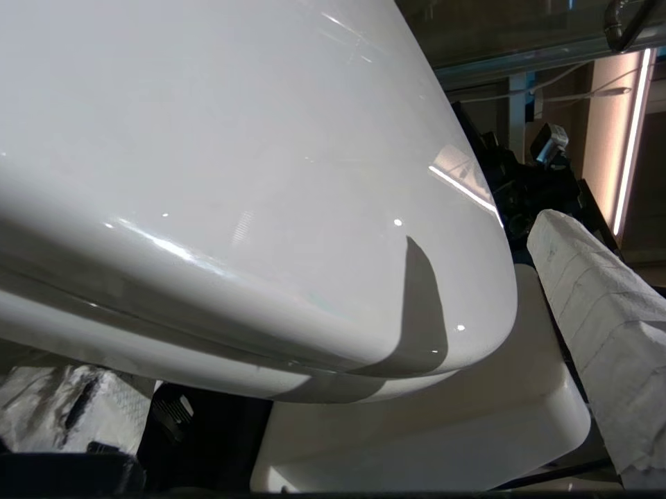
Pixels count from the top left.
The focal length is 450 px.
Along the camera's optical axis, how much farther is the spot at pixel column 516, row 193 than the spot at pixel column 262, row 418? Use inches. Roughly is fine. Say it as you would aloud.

Eight inches

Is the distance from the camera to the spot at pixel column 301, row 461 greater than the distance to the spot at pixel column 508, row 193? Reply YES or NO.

NO

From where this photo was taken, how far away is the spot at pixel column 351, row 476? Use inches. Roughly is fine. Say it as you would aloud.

Fourteen inches

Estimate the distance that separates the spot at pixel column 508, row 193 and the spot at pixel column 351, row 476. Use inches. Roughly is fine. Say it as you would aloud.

Eighteen inches

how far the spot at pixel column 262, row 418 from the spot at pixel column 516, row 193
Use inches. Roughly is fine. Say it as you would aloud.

Eighteen inches

